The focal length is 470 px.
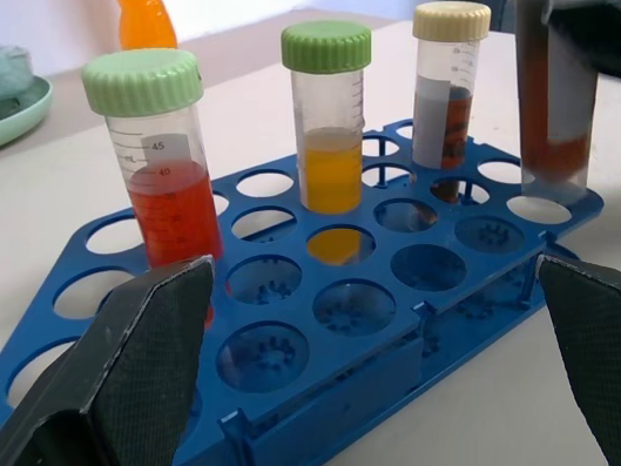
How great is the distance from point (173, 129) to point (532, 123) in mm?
138

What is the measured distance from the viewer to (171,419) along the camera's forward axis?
7.7 cm

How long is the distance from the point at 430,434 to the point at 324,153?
116 millimetres

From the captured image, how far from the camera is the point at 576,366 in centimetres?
8.4

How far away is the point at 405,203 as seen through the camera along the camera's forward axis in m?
0.22

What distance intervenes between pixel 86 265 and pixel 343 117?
11.7cm

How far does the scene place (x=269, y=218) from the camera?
8.64 inches

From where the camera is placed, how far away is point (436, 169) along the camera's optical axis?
23.7 cm

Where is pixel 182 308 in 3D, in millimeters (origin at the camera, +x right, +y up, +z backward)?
(-23, -13, -84)

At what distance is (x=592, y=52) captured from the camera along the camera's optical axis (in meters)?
0.15

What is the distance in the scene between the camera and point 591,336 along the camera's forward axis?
0.258ft

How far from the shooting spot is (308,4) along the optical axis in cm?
82.4

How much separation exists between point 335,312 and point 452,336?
5.8 centimetres

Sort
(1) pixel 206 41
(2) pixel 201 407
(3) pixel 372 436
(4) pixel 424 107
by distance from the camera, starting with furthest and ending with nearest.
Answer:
1. (1) pixel 206 41
2. (4) pixel 424 107
3. (3) pixel 372 436
4. (2) pixel 201 407

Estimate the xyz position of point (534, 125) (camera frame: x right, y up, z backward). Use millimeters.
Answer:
(91, 44, -183)

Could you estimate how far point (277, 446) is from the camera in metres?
0.14

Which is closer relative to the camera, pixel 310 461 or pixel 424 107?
pixel 310 461

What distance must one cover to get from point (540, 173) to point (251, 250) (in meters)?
0.13

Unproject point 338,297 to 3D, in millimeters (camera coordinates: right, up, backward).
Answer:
(11, -24, -174)

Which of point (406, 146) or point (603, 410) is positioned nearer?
point (603, 410)

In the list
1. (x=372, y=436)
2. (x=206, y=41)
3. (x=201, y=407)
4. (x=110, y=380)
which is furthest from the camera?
(x=206, y=41)

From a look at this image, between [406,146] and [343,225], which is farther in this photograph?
[406,146]

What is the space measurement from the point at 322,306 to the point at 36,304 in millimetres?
103
